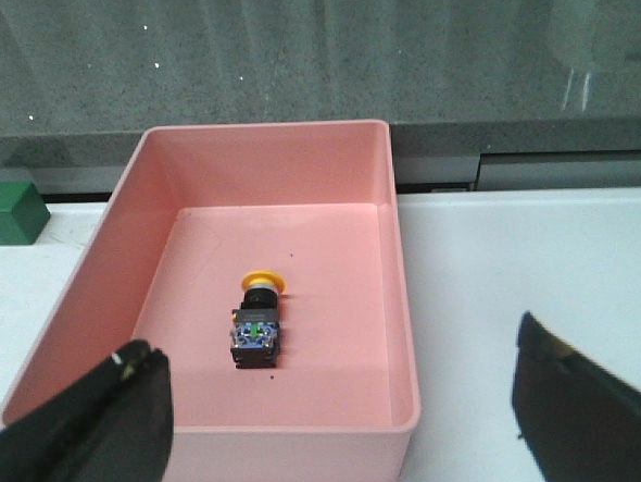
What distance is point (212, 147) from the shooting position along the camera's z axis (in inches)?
20.96

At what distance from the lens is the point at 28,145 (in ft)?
1.830

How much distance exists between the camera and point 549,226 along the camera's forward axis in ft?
1.770

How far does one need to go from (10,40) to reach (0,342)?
46.5 cm

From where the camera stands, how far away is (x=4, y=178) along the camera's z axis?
594mm

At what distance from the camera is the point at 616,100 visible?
1.765ft

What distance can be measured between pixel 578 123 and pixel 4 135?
22.59 inches

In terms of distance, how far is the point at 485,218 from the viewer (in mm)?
554

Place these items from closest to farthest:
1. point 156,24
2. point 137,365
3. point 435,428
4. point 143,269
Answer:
point 137,365
point 435,428
point 143,269
point 156,24

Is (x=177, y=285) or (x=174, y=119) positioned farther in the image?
(x=174, y=119)

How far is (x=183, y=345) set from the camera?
0.458 m

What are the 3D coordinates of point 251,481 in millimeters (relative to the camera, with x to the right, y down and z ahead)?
(-44, 154, 350)

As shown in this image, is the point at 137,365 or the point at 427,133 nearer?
the point at 137,365

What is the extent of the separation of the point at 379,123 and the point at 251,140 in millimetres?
127

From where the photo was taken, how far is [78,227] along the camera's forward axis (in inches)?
22.83

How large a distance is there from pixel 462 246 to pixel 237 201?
241mm

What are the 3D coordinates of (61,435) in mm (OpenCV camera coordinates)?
(-38, 29, 81)

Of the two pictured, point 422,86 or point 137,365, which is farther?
point 422,86

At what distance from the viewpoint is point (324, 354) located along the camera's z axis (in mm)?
444

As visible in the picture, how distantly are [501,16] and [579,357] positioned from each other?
718mm

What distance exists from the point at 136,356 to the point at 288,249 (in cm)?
42.8

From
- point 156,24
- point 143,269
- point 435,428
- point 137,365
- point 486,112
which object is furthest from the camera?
point 156,24

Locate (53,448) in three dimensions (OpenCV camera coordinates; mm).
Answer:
(-38, 29, 78)
